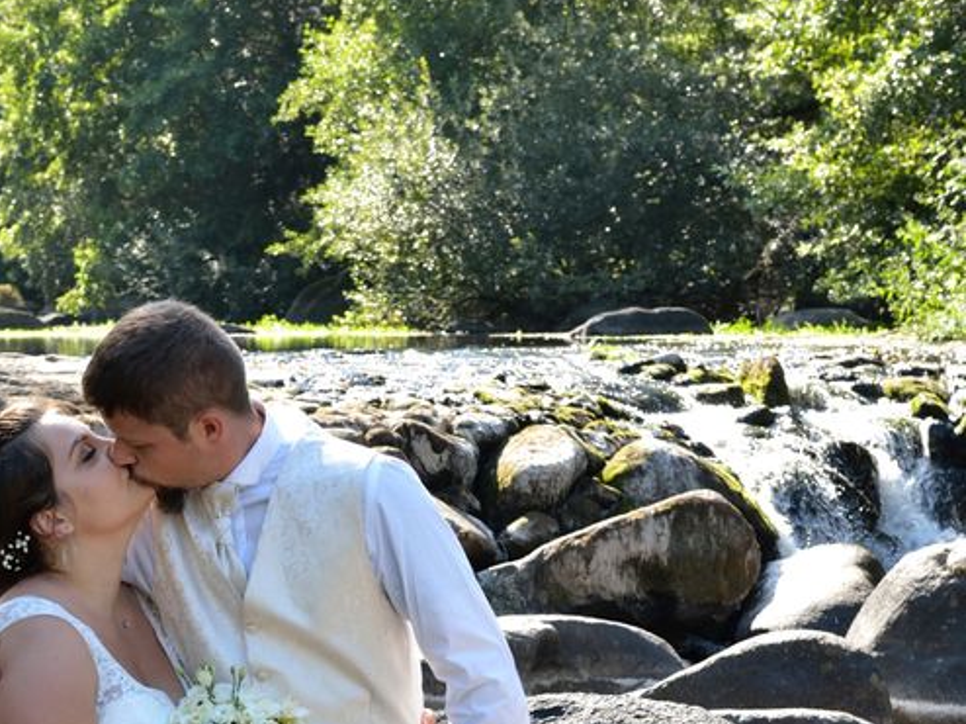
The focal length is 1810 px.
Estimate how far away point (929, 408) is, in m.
15.289
